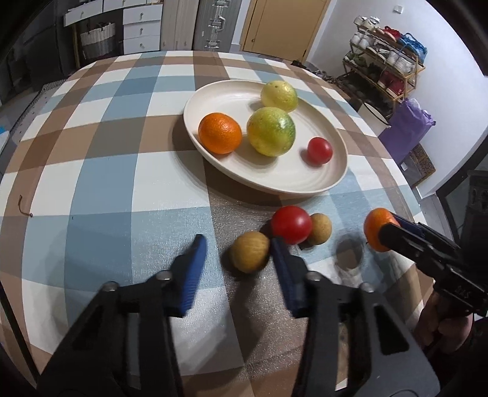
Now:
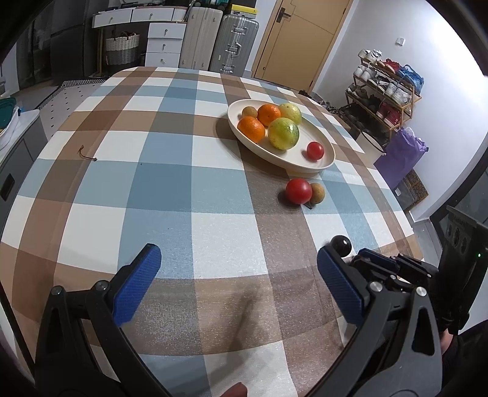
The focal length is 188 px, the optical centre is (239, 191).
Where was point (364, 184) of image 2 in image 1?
[381, 186]
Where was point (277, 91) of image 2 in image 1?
[265, 64]
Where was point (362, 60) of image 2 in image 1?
[358, 27]
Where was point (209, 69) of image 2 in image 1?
[192, 47]
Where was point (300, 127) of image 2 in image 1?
[296, 114]
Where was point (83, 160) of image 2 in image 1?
[21, 217]
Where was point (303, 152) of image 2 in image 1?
[302, 152]
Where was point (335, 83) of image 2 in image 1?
[331, 51]
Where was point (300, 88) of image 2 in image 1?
[294, 58]
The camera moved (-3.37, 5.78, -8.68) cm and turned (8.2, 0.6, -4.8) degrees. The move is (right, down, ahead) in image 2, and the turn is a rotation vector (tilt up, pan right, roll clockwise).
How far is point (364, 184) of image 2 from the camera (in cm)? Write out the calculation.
Same point in image 1: (381, 186)
Lens distortion: too large to triangulate
Depth by eye ≈ 32.0 cm
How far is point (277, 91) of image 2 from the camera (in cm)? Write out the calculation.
Same point in image 1: (265, 64)
Lens distortion: too large to triangulate
Depth by eye ≈ 52.9 cm
